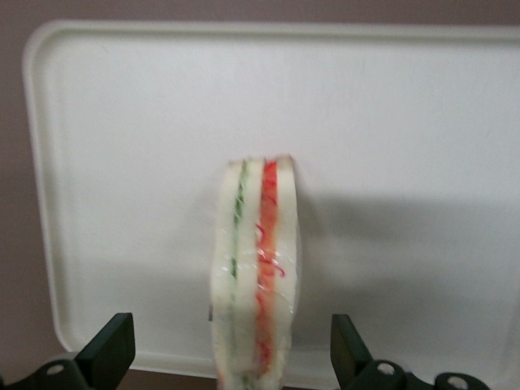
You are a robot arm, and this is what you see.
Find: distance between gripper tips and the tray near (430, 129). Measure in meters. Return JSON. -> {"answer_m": 0.176}
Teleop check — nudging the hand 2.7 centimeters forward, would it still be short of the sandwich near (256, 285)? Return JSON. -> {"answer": false}
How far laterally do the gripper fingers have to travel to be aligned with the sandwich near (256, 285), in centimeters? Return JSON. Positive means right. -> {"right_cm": 1.0}
